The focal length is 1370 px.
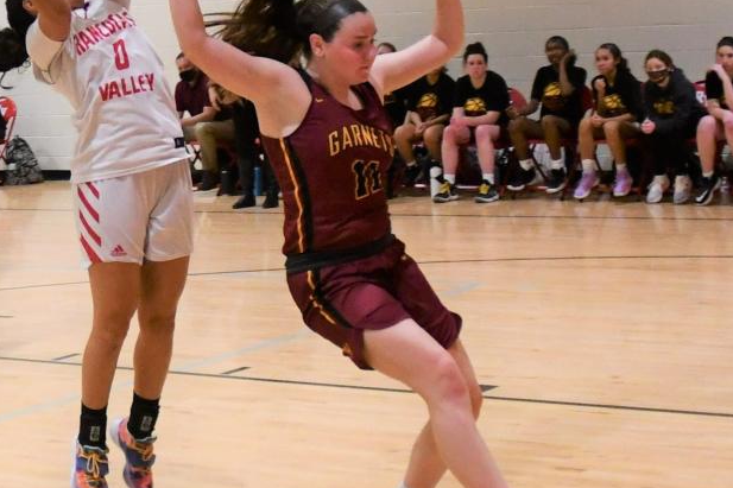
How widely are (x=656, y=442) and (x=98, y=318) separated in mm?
1852

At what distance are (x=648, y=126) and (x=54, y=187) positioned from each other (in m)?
6.73

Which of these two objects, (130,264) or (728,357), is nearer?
(130,264)

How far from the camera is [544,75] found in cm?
1193

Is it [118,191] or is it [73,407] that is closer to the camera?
[118,191]

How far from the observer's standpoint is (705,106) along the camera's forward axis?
11120 mm

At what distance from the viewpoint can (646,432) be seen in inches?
183

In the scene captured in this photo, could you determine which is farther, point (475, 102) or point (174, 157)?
point (475, 102)

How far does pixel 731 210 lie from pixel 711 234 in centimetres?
133

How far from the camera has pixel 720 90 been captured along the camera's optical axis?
1098 cm

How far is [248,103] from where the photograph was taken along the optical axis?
12347 mm

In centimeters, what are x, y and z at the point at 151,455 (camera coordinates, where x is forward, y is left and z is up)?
(416, 65, -64)

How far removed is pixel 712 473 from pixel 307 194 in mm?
1588

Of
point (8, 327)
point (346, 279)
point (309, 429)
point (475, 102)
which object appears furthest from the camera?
point (475, 102)

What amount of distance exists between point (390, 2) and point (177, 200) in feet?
30.8

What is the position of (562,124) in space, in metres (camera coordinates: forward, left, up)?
(11.71, -1.67, 1.02)

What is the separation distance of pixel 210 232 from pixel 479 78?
2.85m

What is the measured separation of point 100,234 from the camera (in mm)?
3937

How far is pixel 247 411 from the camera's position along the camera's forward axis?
5134mm

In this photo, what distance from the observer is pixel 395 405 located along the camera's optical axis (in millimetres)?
5133

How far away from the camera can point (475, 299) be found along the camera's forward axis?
729 centimetres

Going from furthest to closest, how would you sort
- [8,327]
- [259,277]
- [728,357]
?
[259,277], [8,327], [728,357]

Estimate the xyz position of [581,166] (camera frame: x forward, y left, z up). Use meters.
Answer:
(11.87, -1.85, 0.67)
